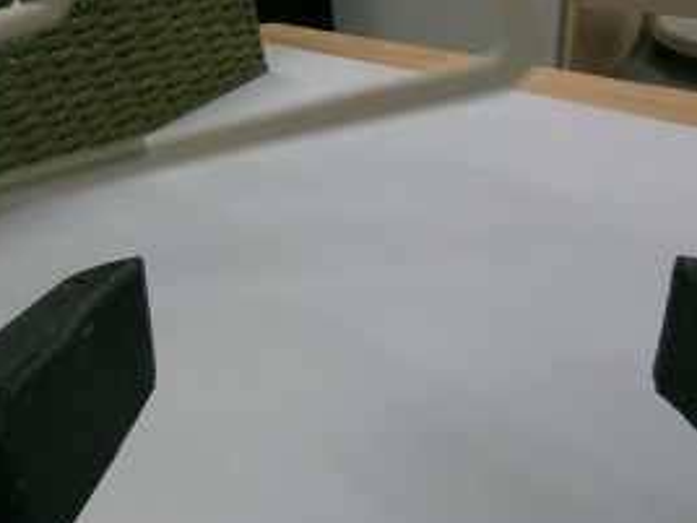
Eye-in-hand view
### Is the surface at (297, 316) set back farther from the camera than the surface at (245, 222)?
no

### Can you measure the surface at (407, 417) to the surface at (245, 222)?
roughly 7.1 inches

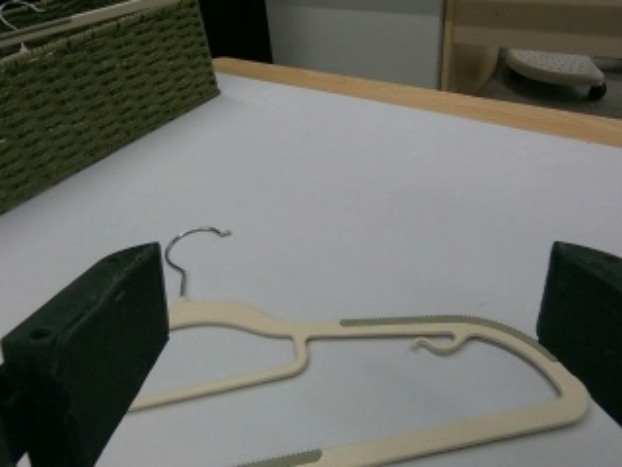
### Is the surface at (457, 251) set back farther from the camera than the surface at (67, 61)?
no

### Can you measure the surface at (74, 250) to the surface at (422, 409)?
roughly 11.6 inches

